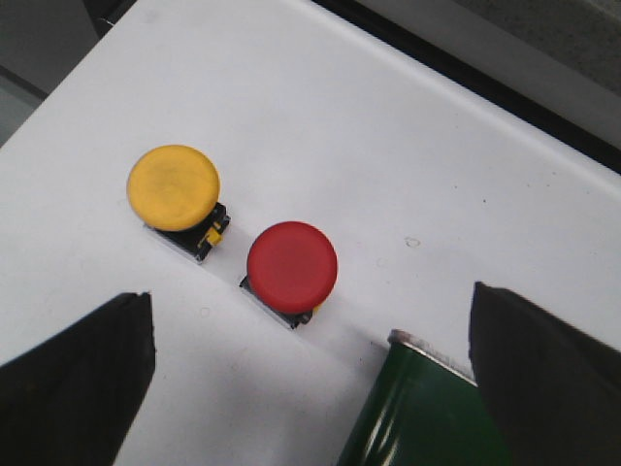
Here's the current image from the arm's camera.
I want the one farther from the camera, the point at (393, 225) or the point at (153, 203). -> The point at (393, 225)
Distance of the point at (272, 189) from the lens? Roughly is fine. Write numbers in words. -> Twenty-nine centimetres
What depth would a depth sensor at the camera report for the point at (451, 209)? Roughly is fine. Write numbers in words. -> Thirty centimetres
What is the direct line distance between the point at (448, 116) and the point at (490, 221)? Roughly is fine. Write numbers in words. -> Eight centimetres
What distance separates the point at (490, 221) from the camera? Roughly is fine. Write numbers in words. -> Thirty centimetres
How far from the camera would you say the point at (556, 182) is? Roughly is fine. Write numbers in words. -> Thirty-one centimetres
